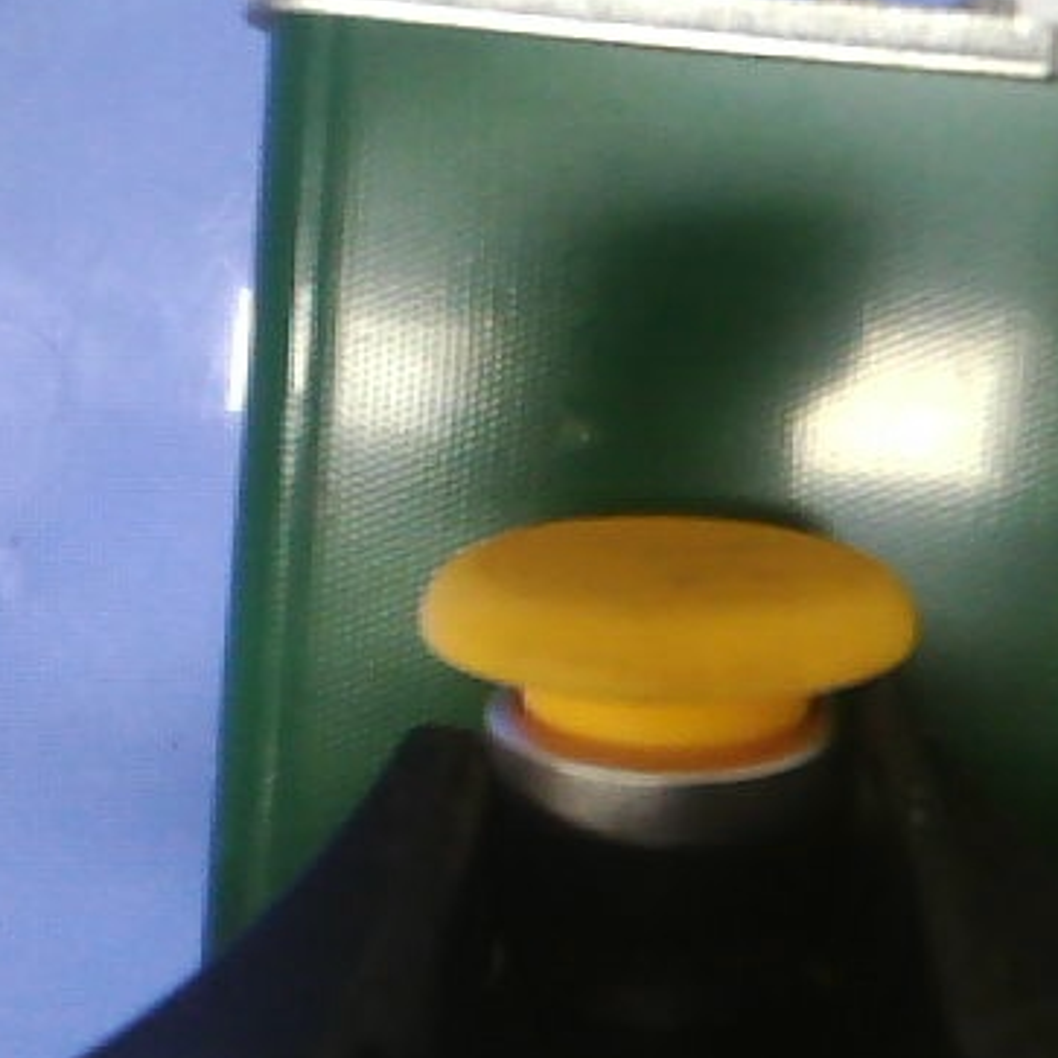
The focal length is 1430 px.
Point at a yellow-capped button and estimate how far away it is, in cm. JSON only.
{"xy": [657, 639], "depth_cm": 11.0}
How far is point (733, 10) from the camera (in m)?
0.145
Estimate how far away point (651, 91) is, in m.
0.146
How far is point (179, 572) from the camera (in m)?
0.217
